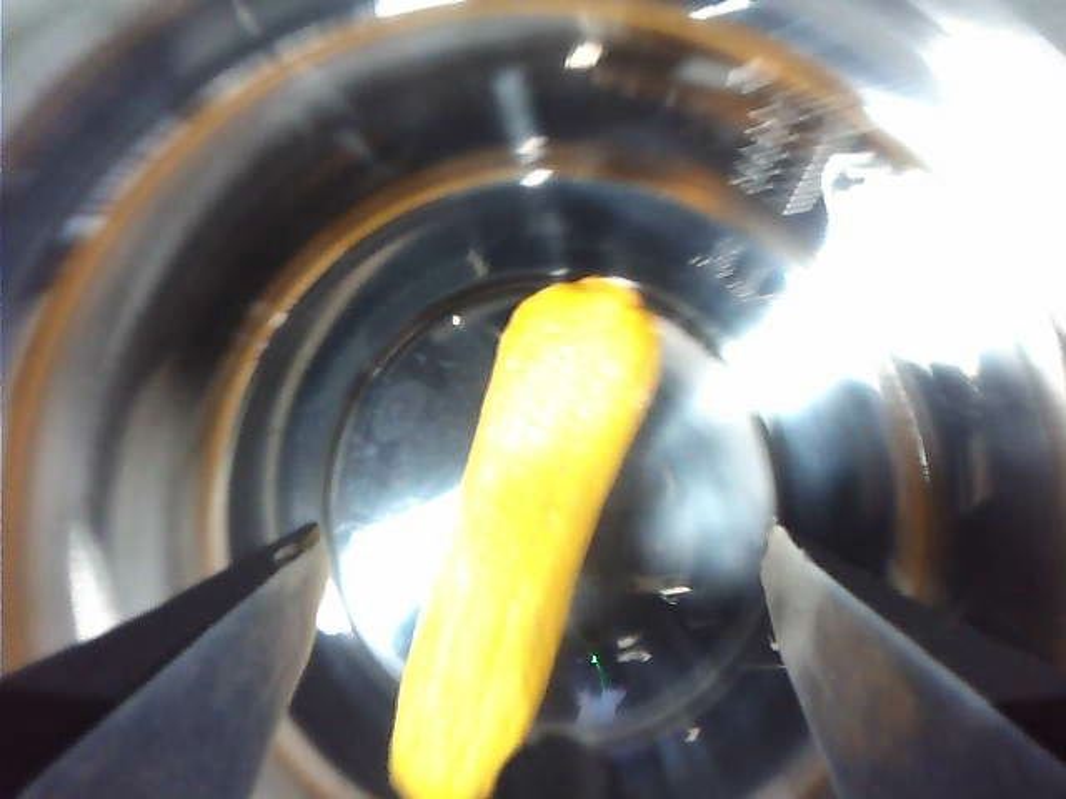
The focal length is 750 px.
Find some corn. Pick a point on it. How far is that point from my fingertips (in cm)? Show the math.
Where the fingertips would meet: at (545, 541), depth: about 13.4 cm
Corn: at (575, 373), depth: about 16.7 cm
Ahead = object depth - fingertip depth = 16.7 - 13.4 = 3.3 cm
Right of the fingertips: about 0.7 cm
Down from the fingertips: about -3.1 cm
Distance = sqrt(ahead^2 + right^2 + down^2) = sqrt(3.3^2 + 0.7^2 + (-3.1)^2) = 4.6 cm
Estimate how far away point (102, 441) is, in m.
0.181
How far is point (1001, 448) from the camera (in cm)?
15.9
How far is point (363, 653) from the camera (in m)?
0.228
